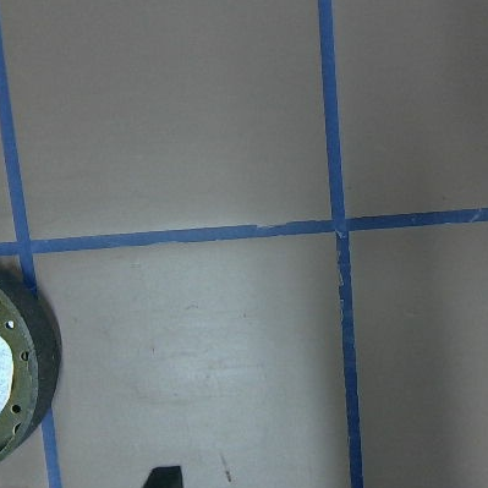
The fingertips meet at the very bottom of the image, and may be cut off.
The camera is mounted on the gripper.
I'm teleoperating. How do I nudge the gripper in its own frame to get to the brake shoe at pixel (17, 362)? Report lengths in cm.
In the end effector's frame, the offset from the fingertips to the brake shoe at pixel (17, 362) is 23.1 centimeters left, 3.9 centimeters down and 25.6 centimeters forward.

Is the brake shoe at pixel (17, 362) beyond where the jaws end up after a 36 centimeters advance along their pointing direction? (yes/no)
no

